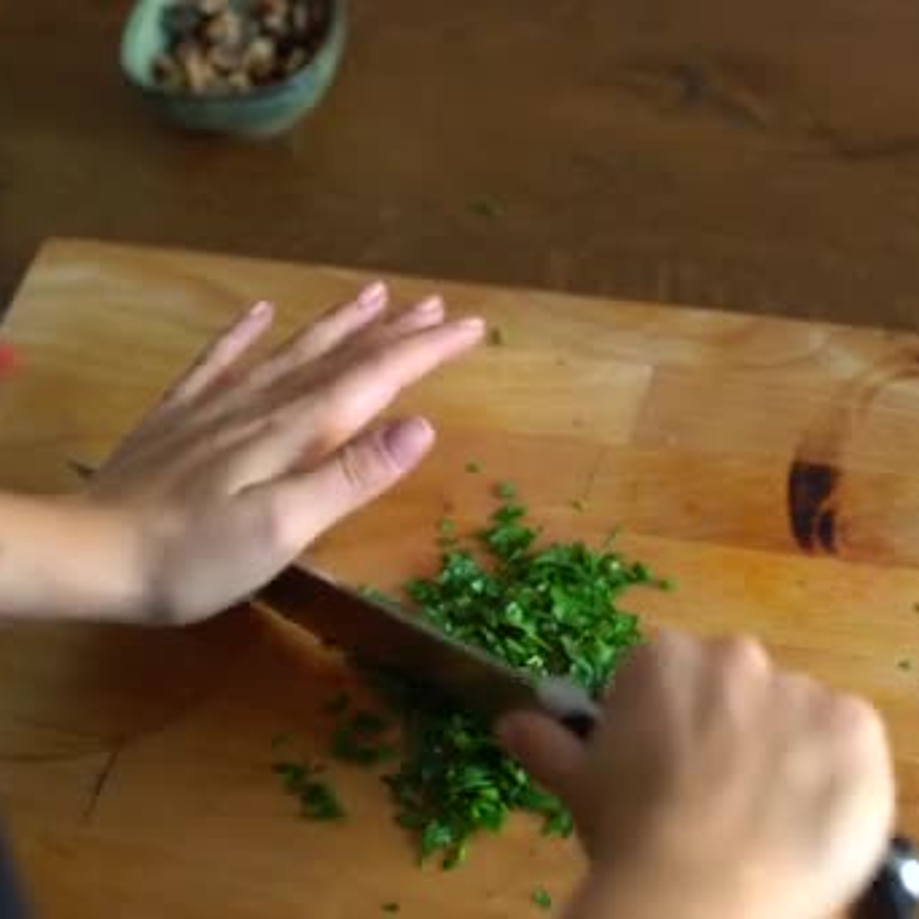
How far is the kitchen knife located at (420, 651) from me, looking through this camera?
0.928 meters
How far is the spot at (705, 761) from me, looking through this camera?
0.823 meters
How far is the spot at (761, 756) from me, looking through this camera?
0.828 meters
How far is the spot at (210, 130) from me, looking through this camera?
1.233 meters
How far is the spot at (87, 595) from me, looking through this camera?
0.942 meters
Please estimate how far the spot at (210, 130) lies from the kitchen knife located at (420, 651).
0.376 meters
